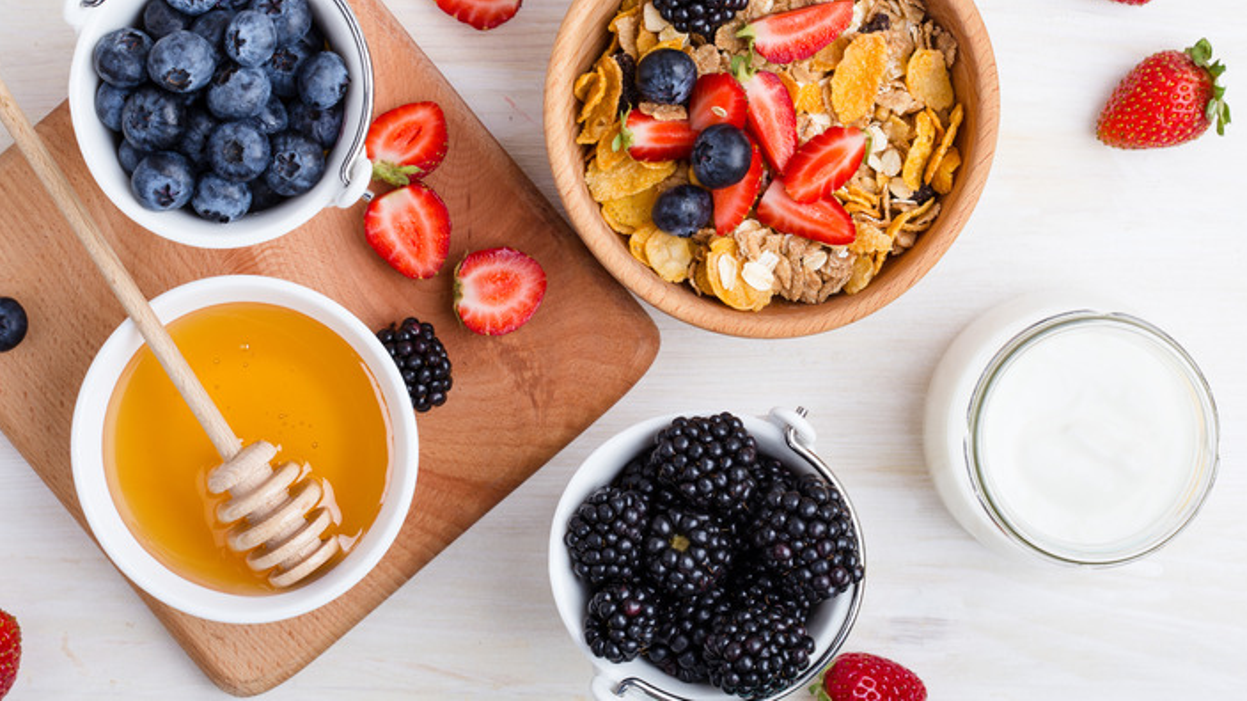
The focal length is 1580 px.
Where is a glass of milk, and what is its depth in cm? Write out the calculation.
Pixel: (1070, 433)
Edges: (932, 394), (1215, 472)
Size in the image = sqrt((1215 - 932)^2 + (472 - 394)^2) = 294 px
Actual size ≈ 7.8 cm
Depth = focal length * actual size / size in the image = 1580 * 7.8 / 294 = 41.9 cm
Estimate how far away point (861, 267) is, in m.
0.41
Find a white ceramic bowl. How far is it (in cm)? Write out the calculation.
Pixel: (149, 563)
Edges: (82, 499), (408, 407)
Size in the image = sqrt((408 - 82)^2 + (499 - 407)^2) = 339 px
Actual size ≈ 8.2 cm
Depth = focal length * actual size / size in the image = 1580 * 8.2 / 339 = 38.2 cm
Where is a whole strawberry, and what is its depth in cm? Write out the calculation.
Pixel: (1166, 100)
Edges: (1098, 135), (1224, 68)
Size in the image = sqrt((1224 - 1098)^2 + (135 - 68)^2) = 143 px
Actual size ≈ 3.8 cm
Depth = focal length * actual size / size in the image = 1580 * 3.8 / 143 = 42.0 cm
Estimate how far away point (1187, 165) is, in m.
0.45
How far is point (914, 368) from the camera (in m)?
0.44
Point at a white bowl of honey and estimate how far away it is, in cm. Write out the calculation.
Pixel: (259, 396)
Edges: (89, 527), (391, 361)
Size in the image = sqrt((391 - 89)^2 + (527 - 361)^2) = 345 px
Actual size ≈ 8.7 cm
Depth = focal length * actual size / size in the image = 1580 * 8.7 / 345 = 39.8 cm
